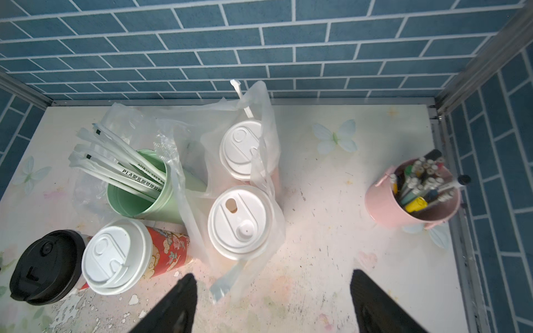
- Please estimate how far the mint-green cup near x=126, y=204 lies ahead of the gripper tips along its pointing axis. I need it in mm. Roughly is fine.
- Around 195 mm
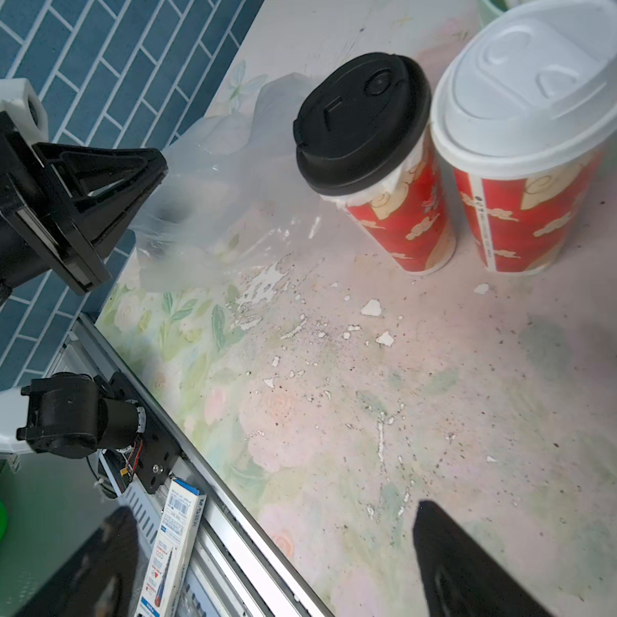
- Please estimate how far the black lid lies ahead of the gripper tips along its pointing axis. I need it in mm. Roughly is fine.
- Around 175 mm
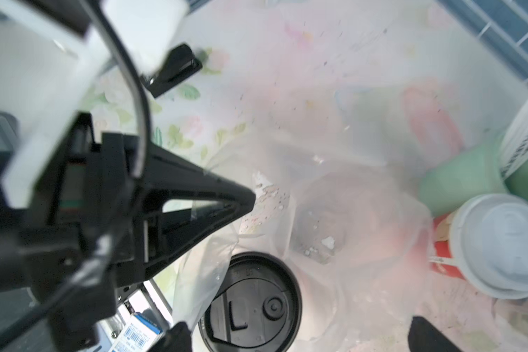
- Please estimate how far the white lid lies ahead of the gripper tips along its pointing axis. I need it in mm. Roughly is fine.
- Around 113 mm
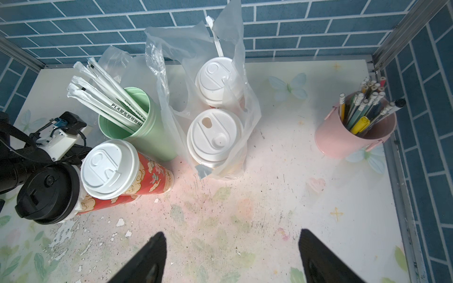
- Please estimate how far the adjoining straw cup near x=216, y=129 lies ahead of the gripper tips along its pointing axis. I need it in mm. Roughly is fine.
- Around 164 mm
